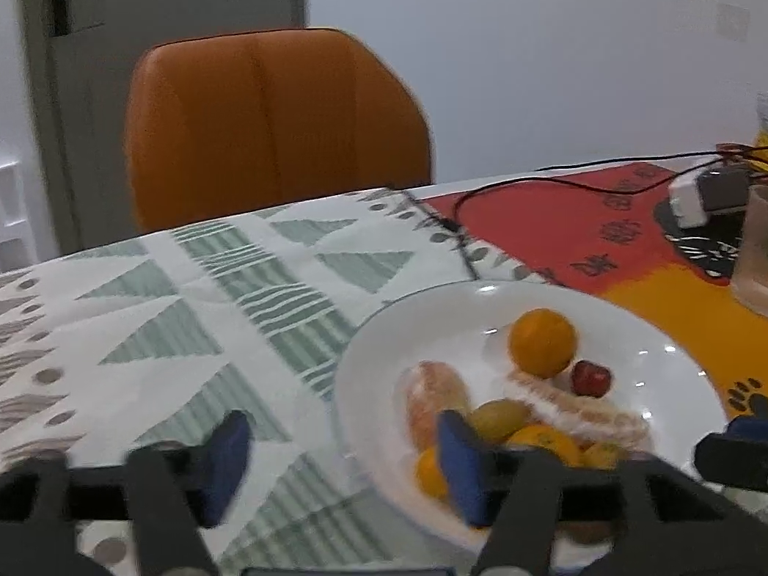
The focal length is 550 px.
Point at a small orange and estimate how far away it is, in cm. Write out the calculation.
Pixel: (541, 344)
Endpoints: (528, 374), (555, 312)
Apparent size = √((555 - 528)² + (374 - 312)²) = 68 px
Actual size ≈ 3.9 cm
Depth = focal length · actual size / apparent size = 550 · 3.9 / 68 = 31.5 cm
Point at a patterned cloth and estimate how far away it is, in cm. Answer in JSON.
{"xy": [97, 354], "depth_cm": 32.7}
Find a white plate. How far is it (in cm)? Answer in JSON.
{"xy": [455, 323], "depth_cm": 32.4}
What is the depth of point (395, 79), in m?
0.818
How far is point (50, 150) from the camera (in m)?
1.403
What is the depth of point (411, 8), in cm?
119.8
